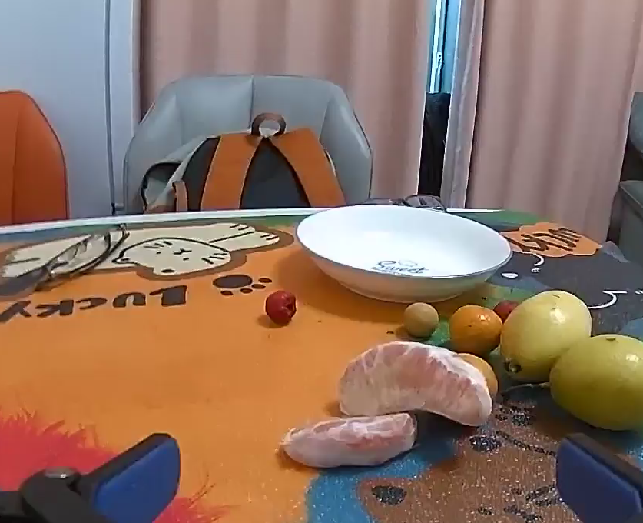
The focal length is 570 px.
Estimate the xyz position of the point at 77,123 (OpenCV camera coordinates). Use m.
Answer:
(-0.545, -0.312, 1.171)

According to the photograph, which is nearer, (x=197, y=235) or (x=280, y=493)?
(x=280, y=493)

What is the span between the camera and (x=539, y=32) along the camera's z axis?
5.831 ft

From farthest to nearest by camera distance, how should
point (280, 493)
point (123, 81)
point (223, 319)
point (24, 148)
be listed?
point (123, 81)
point (24, 148)
point (223, 319)
point (280, 493)

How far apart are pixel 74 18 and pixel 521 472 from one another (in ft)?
4.045

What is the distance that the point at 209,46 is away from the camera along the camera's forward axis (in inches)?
63.95

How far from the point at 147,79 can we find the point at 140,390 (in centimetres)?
145.5

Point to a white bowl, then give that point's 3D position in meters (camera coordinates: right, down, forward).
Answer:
(404, 251), at (0.085, -0.010, 0.582)

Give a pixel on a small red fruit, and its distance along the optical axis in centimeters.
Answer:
(281, 305), 43.8 centimeters

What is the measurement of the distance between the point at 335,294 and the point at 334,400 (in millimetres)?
161

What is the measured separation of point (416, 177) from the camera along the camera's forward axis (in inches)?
74.18

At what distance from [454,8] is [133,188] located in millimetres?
1301

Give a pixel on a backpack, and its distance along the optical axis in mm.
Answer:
(262,167), 993 mm

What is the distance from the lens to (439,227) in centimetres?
60.2

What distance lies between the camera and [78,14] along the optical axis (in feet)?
3.597

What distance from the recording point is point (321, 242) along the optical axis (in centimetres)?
54.9

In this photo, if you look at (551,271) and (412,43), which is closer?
(551,271)

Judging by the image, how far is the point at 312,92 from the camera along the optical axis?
1.105 m

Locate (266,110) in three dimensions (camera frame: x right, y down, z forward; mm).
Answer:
(-113, -302, 1114)

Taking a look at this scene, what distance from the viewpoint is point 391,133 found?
6.022 feet
